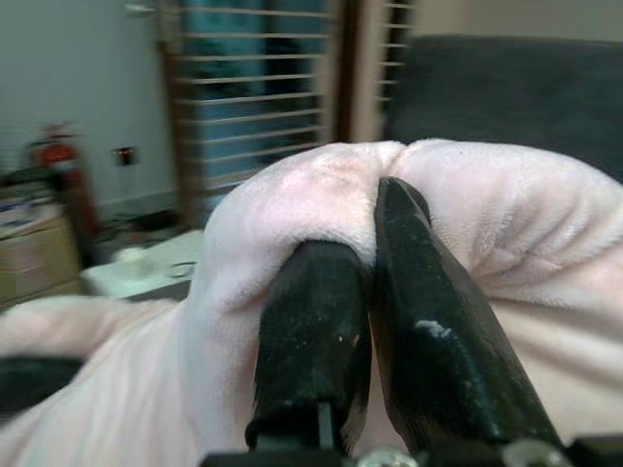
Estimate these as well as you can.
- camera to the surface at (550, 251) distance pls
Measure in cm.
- Roughly 8.5 centimetres
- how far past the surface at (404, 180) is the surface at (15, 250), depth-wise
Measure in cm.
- Roughly 80.5 centimetres
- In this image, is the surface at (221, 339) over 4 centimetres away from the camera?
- Yes
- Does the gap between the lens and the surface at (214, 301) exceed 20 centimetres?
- No
